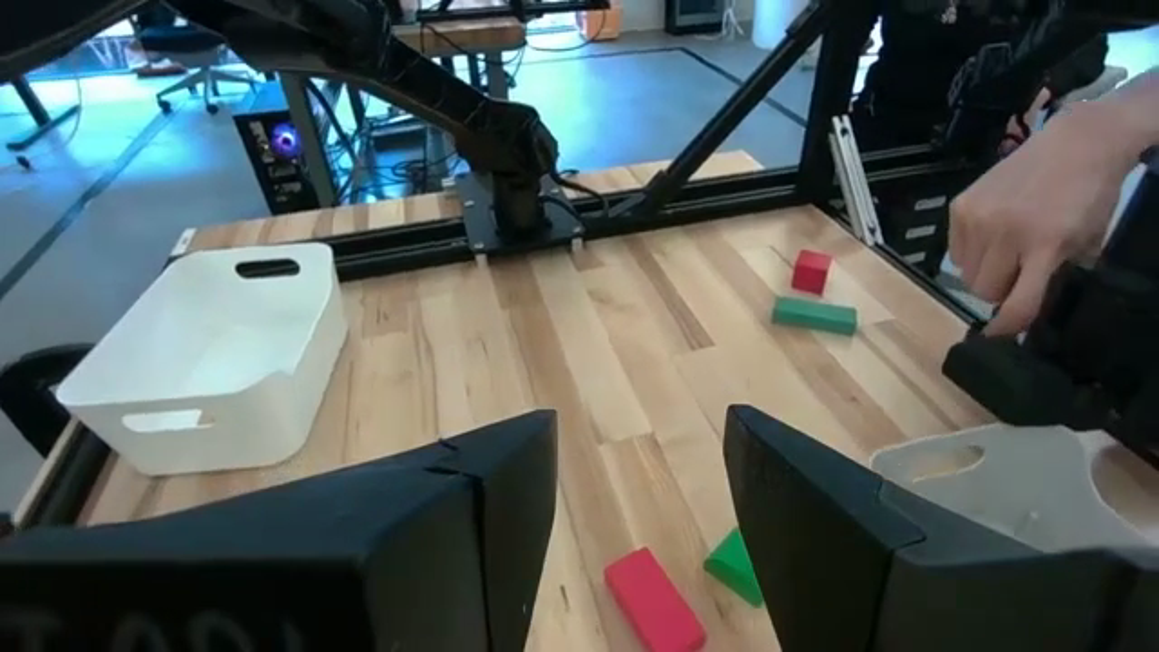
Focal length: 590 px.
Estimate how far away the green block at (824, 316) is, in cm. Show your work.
Actual size ≈ 7.3 cm
Edges: (773, 308), (855, 322)
Apparent size = √((855 − 773)² + (322 − 308)²) = 83 px
Depth = focal length × actual size ÷ apparent size = 590 × 7.3 ÷ 83 = 51.9 cm
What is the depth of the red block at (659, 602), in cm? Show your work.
Actual size ≈ 3.1 cm
Edges: (631, 622), (676, 592)
Apparent size = √((676 − 631)² + (622 − 592)²) = 54 px
Depth = focal length × actual size ÷ apparent size = 590 × 3.1 ÷ 54 = 33.9 cm
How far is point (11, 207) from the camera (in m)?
2.624
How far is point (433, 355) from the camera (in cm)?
52.6
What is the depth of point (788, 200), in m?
0.731
